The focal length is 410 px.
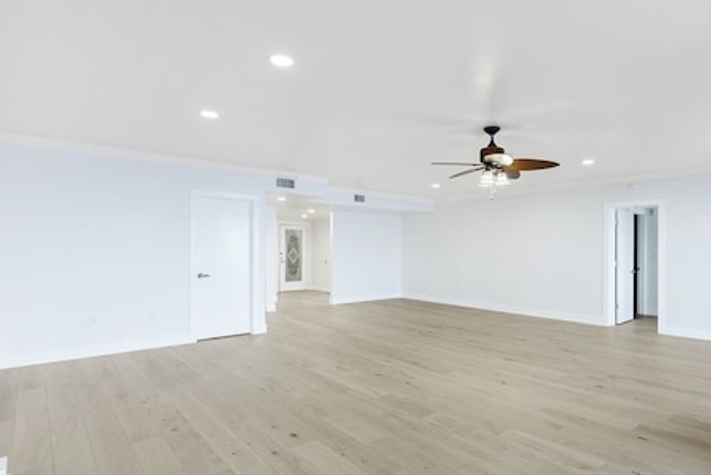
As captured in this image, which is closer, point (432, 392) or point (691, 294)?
point (432, 392)

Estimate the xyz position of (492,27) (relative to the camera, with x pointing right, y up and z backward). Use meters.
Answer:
(0.75, 1.13, -2.18)

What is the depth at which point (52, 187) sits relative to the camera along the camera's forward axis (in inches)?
203

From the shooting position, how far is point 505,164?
3.75 m

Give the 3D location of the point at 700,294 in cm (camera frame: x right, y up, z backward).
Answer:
(496, -81, -526)

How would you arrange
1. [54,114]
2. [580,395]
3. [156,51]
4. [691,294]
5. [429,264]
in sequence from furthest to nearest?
[429,264]
[691,294]
[54,114]
[580,395]
[156,51]

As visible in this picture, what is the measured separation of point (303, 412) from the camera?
3.30m

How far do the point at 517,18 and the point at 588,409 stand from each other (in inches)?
114

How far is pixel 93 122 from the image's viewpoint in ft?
14.3

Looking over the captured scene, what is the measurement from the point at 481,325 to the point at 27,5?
6.35 m

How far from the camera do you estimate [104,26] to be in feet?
8.19

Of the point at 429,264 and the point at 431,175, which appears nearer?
the point at 431,175

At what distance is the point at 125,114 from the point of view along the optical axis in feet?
13.3

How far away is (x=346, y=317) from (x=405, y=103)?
5065mm

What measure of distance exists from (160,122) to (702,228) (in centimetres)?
691

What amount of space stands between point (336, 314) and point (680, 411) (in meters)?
5.93

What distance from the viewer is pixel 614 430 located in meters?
2.67

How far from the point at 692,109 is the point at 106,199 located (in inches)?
244

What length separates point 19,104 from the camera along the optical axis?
3.95 metres

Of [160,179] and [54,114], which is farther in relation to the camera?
[160,179]

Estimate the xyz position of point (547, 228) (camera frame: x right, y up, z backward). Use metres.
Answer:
(3.65, 0.18, -7.35)

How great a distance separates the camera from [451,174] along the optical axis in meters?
6.29

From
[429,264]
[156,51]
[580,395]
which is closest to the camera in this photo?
[156,51]
